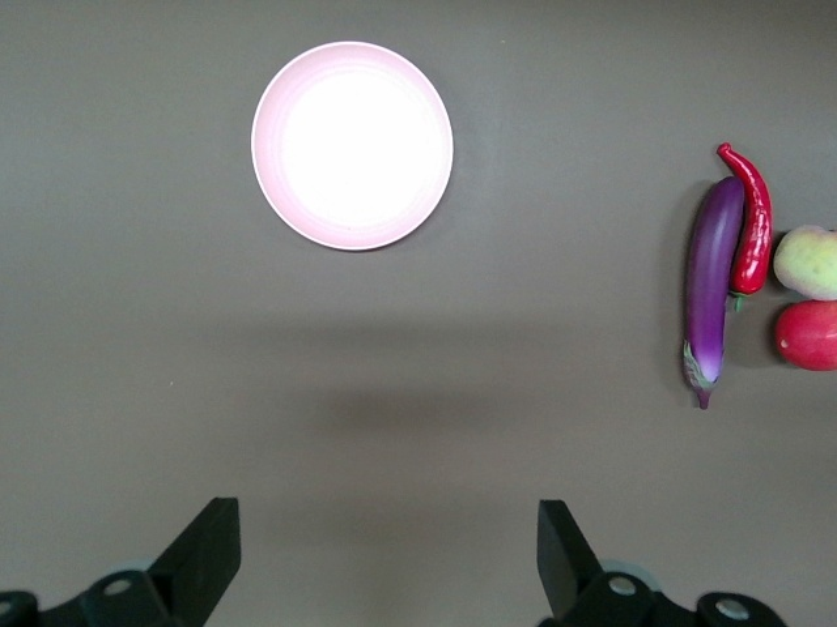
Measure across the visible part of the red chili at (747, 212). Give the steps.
Physical size: about 14.4 cm
Opposite edges: (742, 155), (755, 292)
Size in the image = sqrt((755 - 742)^2 + (292 - 155)^2) = 138 px
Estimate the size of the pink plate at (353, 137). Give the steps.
Physical size: about 19.7 cm
Opposite edges: (351, 42), (351, 248)
Size in the image = 248 - 42 = 206 px
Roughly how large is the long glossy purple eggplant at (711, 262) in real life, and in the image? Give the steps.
Physical size: about 22.7 cm
Opposite edges: (693, 389), (724, 179)
Size in the image = sqrt((724 - 693)^2 + (389 - 179)^2) = 212 px
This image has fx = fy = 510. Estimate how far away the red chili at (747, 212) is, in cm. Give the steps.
Depth = focal length * physical size / size in the image = 510 * 14.4 / 138 = 53.2 cm
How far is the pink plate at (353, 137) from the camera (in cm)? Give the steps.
Depth = focal length * physical size / size in the image = 510 * 19.7 / 206 = 48.8 cm
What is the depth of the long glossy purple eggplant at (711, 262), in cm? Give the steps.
Depth = focal length * physical size / size in the image = 510 * 22.7 / 212 = 54.6 cm
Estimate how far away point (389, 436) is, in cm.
57.3
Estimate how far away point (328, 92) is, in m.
0.500
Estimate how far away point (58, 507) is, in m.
0.577
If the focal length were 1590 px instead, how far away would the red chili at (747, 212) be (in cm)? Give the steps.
Depth = focal length * physical size / size in the image = 1590 * 14.4 / 138 = 165.9 cm
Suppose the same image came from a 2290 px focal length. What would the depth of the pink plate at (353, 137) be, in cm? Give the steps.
Depth = focal length * physical size / size in the image = 2290 * 19.7 / 206 = 219.0 cm
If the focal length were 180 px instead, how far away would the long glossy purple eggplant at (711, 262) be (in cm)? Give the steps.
Depth = focal length * physical size / size in the image = 180 * 22.7 / 212 = 19.3 cm
